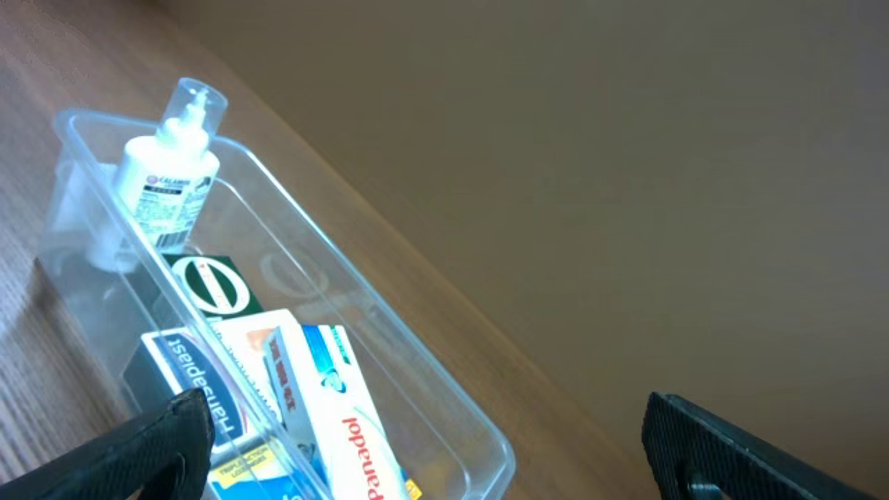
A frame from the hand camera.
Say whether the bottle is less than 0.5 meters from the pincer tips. yes
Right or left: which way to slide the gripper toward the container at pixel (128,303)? left
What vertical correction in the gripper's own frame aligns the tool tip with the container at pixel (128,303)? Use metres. down by 0.061
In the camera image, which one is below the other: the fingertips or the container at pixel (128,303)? the fingertips
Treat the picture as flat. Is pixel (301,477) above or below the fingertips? below
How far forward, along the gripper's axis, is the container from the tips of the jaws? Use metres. 0.143
